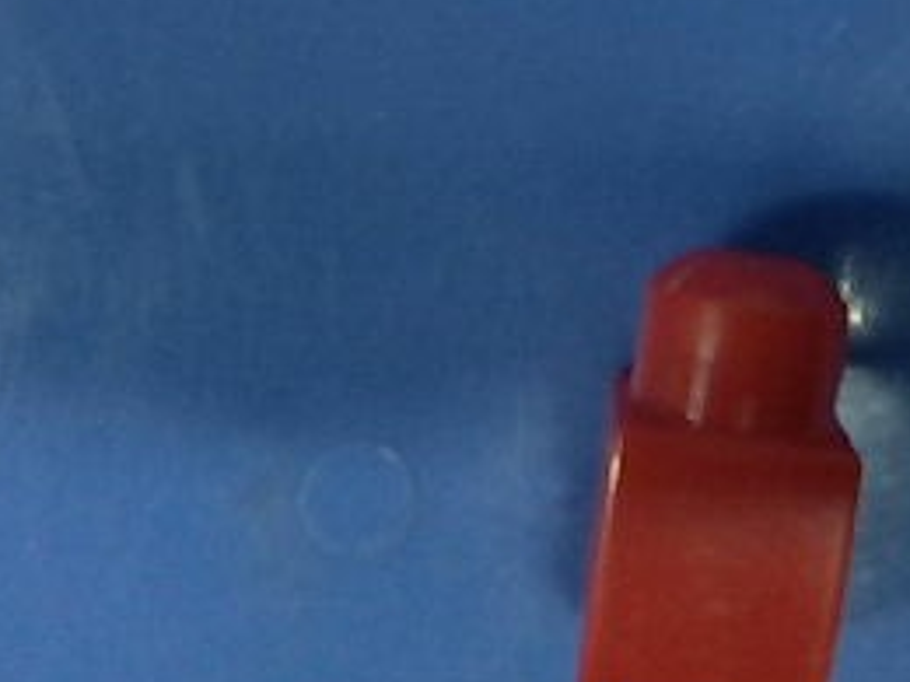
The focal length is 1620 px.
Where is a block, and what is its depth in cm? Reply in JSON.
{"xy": [719, 515], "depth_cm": 18.9}
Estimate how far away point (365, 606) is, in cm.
22.3
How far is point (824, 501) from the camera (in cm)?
18.9
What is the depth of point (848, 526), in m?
0.19
